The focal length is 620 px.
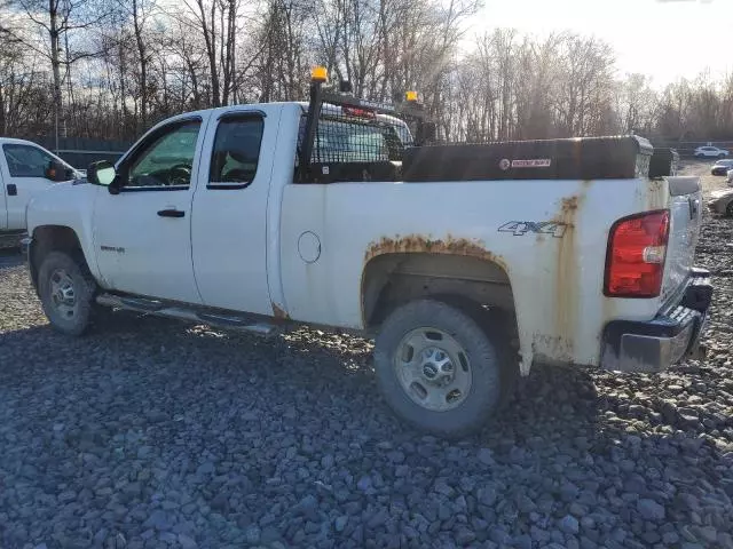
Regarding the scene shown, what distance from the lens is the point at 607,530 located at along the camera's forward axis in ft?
9.17

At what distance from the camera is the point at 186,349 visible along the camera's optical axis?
18.1ft

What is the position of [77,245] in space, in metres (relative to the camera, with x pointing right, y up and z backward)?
(-2.72, 0.27, -5.78)

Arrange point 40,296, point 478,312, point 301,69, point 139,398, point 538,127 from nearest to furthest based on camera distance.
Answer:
point 478,312 → point 139,398 → point 40,296 → point 301,69 → point 538,127

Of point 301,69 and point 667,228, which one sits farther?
point 301,69

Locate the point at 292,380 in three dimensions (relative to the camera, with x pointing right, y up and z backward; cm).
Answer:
(-56, -81, -470)

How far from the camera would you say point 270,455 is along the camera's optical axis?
11.6 feet

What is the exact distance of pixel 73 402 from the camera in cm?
426

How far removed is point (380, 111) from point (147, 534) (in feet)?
11.6

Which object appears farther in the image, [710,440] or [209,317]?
[209,317]

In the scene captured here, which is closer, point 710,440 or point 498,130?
point 710,440

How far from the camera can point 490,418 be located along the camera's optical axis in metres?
3.62

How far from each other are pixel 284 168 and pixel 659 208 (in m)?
2.34

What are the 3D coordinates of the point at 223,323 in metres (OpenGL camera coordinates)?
(-1.05, -0.36, -4.54)

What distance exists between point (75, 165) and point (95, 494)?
17496 millimetres

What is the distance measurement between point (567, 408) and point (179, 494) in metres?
2.46

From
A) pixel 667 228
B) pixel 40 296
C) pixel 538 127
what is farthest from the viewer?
pixel 538 127

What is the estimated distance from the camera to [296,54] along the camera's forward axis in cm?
2992

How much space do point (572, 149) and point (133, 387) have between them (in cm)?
345

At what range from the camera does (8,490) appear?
317cm

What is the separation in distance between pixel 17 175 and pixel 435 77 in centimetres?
2784

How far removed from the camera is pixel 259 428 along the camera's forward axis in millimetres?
3881

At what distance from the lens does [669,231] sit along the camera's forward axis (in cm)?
309
